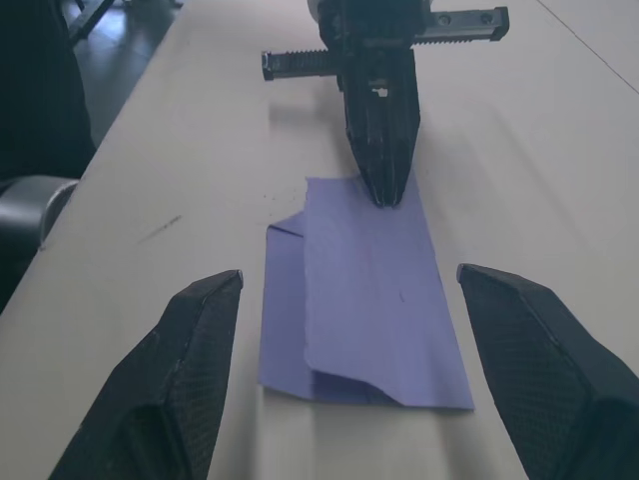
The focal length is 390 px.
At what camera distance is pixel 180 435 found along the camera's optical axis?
0.062m

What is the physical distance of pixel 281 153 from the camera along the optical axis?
0.693ft

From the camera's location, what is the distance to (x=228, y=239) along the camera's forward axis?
0.172 metres

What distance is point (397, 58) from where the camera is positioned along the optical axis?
0.182 metres

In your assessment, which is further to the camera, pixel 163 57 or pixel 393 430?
pixel 163 57

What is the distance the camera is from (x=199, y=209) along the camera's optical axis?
0.593ft

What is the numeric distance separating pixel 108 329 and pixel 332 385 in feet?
0.272

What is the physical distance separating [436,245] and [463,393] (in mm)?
68

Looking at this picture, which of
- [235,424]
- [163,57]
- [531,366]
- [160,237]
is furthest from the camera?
[163,57]

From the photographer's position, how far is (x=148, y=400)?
57 mm

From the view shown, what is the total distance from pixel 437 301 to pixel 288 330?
62mm

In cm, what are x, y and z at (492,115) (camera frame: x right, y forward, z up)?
(11.7, 26.0, 8.1)

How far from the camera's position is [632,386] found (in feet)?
0.190

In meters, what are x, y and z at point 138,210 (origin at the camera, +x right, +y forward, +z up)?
(-0.082, 0.176, 0.012)

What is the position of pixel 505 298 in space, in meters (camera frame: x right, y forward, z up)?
(0.039, 0.081, -0.013)

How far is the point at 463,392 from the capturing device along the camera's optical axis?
13.6cm

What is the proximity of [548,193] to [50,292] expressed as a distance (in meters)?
0.248

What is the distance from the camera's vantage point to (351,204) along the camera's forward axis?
18.3 centimetres

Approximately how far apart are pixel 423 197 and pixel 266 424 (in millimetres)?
131

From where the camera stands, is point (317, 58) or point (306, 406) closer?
point (306, 406)

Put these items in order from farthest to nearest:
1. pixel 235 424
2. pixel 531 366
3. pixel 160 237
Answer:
pixel 160 237
pixel 235 424
pixel 531 366

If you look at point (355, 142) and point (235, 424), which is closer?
point (235, 424)

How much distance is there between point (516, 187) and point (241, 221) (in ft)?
0.505
